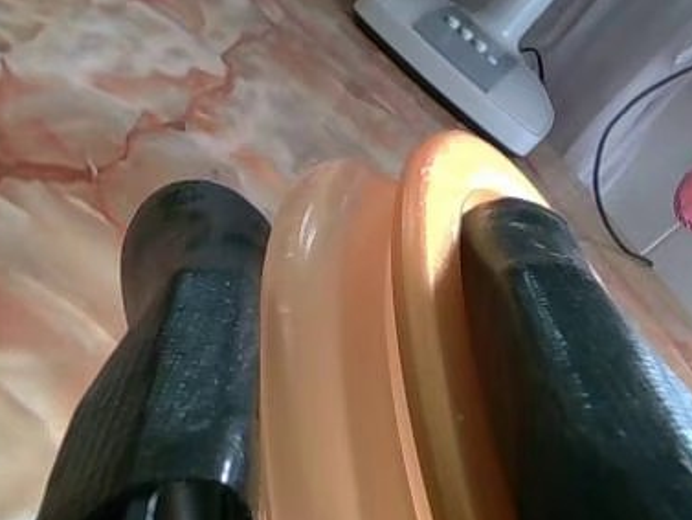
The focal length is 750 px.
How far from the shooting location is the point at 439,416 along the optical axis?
68 millimetres

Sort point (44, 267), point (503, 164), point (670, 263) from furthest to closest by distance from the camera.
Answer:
point (670, 263) → point (44, 267) → point (503, 164)

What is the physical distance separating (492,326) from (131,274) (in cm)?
5.1

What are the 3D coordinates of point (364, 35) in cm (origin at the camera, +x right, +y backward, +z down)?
(1.7, -67.5, -20.8)

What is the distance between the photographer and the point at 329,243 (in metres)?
0.083

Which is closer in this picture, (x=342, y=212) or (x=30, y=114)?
(x=342, y=212)

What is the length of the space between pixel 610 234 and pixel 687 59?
21.8 cm

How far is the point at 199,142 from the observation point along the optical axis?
0.353 metres

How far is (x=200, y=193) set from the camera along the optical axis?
4.01 inches

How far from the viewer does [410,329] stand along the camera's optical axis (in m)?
0.073

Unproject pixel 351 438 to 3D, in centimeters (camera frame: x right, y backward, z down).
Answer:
(0.0, -6.9, 1.6)

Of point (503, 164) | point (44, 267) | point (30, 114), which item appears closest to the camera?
point (503, 164)

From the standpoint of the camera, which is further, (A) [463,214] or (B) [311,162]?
(B) [311,162]

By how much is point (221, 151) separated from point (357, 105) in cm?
19.1

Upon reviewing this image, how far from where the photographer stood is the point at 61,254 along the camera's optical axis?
0.246 meters

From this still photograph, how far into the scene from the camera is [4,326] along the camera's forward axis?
0.213 m

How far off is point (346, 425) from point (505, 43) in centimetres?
74.8

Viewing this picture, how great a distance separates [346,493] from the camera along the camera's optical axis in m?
0.068

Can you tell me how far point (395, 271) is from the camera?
0.078 metres

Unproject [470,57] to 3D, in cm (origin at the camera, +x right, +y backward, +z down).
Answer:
(11.5, -67.4, -18.6)

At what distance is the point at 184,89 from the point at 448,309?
33.1cm

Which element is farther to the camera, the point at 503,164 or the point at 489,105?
the point at 489,105
